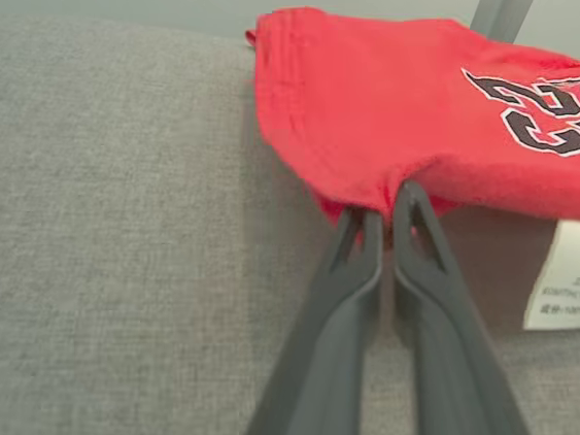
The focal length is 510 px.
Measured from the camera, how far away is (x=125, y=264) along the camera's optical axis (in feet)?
0.584

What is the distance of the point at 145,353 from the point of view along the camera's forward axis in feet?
0.516

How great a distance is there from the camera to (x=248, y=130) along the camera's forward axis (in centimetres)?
23.8

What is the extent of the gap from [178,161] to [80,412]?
10.4 cm

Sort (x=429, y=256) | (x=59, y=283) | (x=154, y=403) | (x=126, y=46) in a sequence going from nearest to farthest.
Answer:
(x=429, y=256)
(x=154, y=403)
(x=59, y=283)
(x=126, y=46)

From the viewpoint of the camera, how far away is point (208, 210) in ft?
0.651

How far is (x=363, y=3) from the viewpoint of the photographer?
58.7 cm

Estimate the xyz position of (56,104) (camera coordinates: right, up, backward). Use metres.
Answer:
(-0.102, 0.050, -0.235)

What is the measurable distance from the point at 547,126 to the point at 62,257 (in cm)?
24.9

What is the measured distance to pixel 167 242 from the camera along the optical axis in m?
0.186

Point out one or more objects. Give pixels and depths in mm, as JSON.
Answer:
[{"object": "red garment", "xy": [434, 94], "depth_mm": 269}, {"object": "grey cushion", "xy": [20, 278], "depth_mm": 171}]

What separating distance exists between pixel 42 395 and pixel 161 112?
0.437ft

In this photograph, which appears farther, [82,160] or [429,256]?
[82,160]

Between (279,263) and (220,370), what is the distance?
0.044 metres

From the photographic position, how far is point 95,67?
0.265 meters

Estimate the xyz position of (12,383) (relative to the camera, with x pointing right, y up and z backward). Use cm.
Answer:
(-7.3, -4.4, -14.8)

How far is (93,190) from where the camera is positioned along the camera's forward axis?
200 mm

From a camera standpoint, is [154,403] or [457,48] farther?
[457,48]
